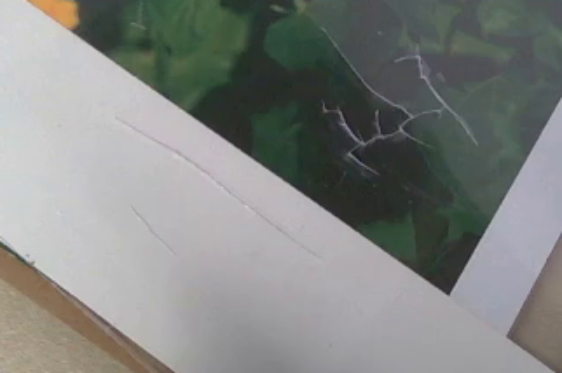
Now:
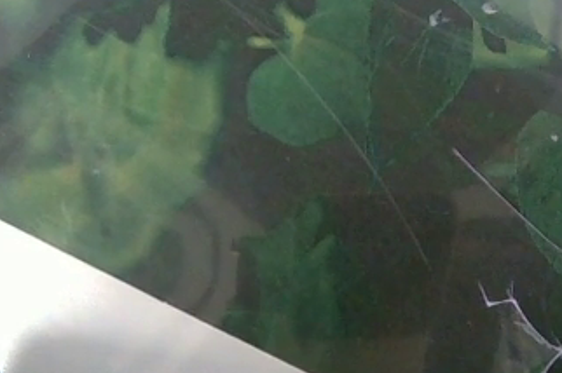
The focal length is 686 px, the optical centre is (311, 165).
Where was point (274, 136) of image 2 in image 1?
[277, 62]
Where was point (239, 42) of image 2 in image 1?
[266, 6]
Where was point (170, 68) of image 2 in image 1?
[221, 12]
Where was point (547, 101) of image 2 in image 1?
[437, 74]
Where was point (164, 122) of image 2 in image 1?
[212, 41]
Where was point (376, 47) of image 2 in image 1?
[345, 25]
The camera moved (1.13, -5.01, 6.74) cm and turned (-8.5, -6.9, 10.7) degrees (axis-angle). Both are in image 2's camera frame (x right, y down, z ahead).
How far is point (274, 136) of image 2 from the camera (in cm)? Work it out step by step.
In image 1: (277, 62)
Lens distortion: small
Corrected for the turn = (277, 62) rotated by (8.5, 6.9, -10.7) degrees = (331, -44)
Parallax in y = -44 - 136 = -180 px
Pixels from centre = -44 - 165 = -209 px
Depth = (focal length * move down - pixels from centre * move ahead) / parallax = (686 * (-5.01) - (-209) * 6.74) / (-180) = (-3436.86 - (-1408.66)) / (-180) = -2028.2 / (-180) = 11.3 cm
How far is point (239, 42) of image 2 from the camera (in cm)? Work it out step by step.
In image 1: (266, 6)
Lens distortion: small
Corrected for the turn = (266, 6) rotated by (8.5, 6.9, -10.7) degrees = (308, -101)
Parallax in y = -101 - 42 = -143 px
Pixels from centre = -101 - 165 = -266 px
Depth = (focal length * move down - pixels from centre * move ahead) / parallax = (686 * (-5.01) - (-266) * 6.74) / (-143) = (-3436.86 - (-1792.84)) / (-143) = -1644.02 / (-143) = 11.5 cm
